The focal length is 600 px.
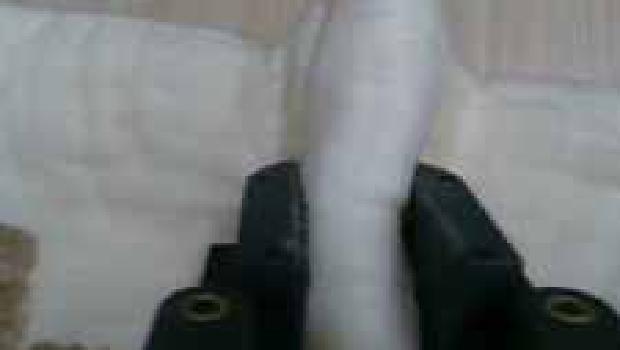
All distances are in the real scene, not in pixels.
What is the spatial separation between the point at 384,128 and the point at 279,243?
28 millimetres

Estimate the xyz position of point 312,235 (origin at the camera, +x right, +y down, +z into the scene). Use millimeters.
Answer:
(0, 9, 86)

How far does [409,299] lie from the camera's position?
0.272ft

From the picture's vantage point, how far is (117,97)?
0.332 feet

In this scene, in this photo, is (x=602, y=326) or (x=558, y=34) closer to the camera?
(x=602, y=326)

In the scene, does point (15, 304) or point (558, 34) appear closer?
point (15, 304)

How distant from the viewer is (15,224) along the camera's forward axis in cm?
9.7

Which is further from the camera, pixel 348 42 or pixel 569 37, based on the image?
pixel 569 37

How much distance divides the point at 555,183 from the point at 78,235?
0.258 ft

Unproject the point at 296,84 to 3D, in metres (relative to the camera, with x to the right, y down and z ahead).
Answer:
(-0.002, -0.016, 0.105)

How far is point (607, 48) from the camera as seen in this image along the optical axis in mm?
138

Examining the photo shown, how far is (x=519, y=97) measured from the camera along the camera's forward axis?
108mm

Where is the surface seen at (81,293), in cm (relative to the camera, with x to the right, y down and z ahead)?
(-3.6, 1.9, 9.3)

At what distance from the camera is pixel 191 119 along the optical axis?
0.101m

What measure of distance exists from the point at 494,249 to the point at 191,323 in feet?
0.120

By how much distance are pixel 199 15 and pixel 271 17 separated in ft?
0.055

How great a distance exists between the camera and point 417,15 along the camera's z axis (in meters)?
0.099

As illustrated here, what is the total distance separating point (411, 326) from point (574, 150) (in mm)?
43

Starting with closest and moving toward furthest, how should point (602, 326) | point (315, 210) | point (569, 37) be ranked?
point (602, 326)
point (315, 210)
point (569, 37)

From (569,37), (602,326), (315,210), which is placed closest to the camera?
(602,326)

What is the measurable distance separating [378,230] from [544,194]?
0.104 ft

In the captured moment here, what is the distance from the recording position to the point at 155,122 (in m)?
0.101

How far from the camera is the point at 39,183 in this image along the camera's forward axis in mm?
99
